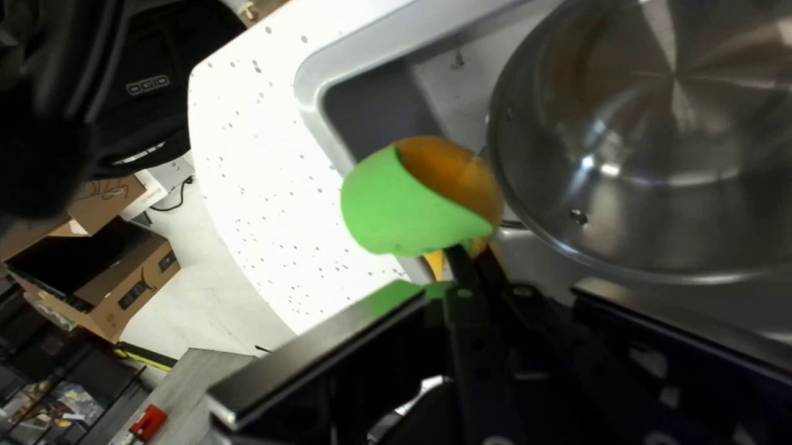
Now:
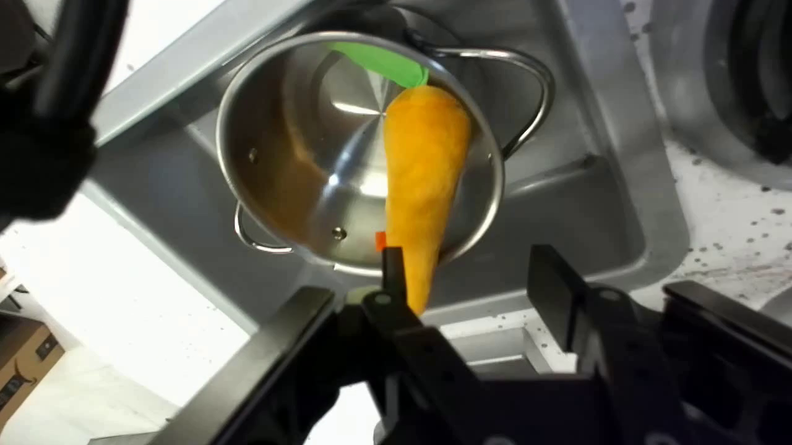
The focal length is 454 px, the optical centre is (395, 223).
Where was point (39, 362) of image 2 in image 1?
[160, 273]
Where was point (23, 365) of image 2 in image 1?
[147, 274]
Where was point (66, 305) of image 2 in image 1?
[240, 238]
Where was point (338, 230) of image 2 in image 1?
[576, 212]
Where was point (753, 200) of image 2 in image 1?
out of view
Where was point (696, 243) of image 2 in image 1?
out of view
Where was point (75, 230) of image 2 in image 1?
[278, 166]
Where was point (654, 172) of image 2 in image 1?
out of view
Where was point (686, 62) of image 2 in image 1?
out of view
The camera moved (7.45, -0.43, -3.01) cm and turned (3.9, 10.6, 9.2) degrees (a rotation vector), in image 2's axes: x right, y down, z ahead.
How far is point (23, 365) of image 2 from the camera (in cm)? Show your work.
In image 1: (147, 274)
Lens distortion: small
With the camera's turn undone = (147, 274) rotated by (-3.9, -10.6, -9.2) degrees = (36, 367)
Disparity in x = 36 − 23 = 13 px
Pixels from centre = 36 − 395 = -359 px
Depth = (focal length × move right − pixels from centre × move ahead) / disparity = (454 × 7.45 − (-359) × (-3.01)) / 13 = (3382.3 − 1080.59) / 13 = 2301.71 / 13 = 177.1 cm
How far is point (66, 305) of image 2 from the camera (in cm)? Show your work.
In image 1: (240, 238)
Lens distortion: small
With the camera's turn undone = (240, 238) rotated by (-3.9, -10.6, -9.2) degrees = (145, 306)
Disparity in x = 145 − 66 = 79 px
Pixels from centre = 145 − 395 = -250 px
Depth = (focal length × move right − pixels from centre × move ahead) / disparity = (454 × 7.45 − (-250) × (-3.01)) / 79 = (3382.3 − 752.5) / 79 = 2629.8 / 79 = 33.3 cm
